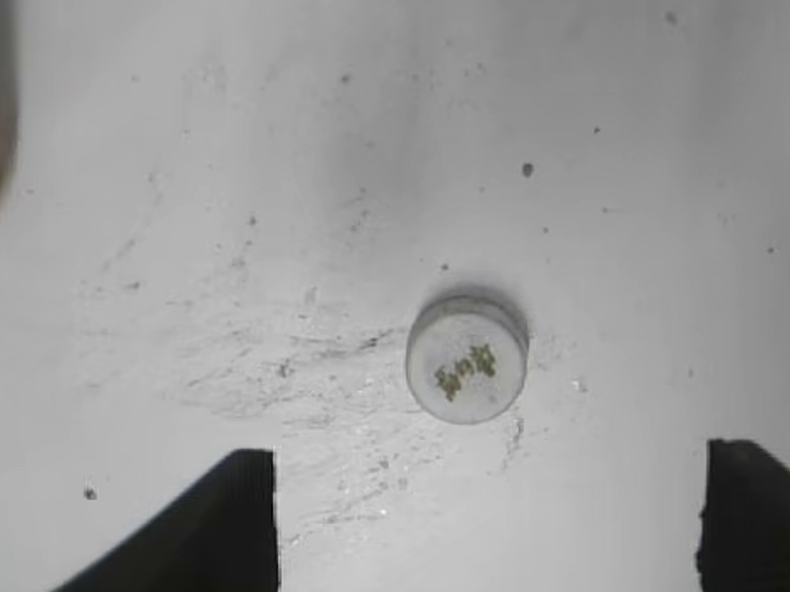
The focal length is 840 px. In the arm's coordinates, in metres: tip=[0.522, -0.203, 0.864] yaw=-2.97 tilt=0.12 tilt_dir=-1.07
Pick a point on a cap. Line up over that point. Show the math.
Cap: pixel (464, 357)
Spot straight below the gripper: (503, 335)
Offset right in the image: about -0.009 m
Offset up in the image: about -0.005 m
Image right, in the arm's axes = (cos(yaw), sin(yaw)) = (cos(-2.97), sin(-2.97)) = (-0.985, -0.171)
Image up, in the arm's axes = (-sin(yaw), cos(yaw)) = (0.171, -0.985)
Move = offset right * image right + offset up * image up = -0.009 * (-0.985, -0.171) + (-0.005) * (0.171, -0.985) = (0.008, 0.006) m
Goal = tip + move = (0.522, -0.203) + (0.008, 0.006) = (0.530, -0.197) m
Distance to move = sqrt(0.008^2 + 0.006^2) = 0.010 m
Lined up before the move (within 0.02 m)? 0.010 < 0.02, so yes
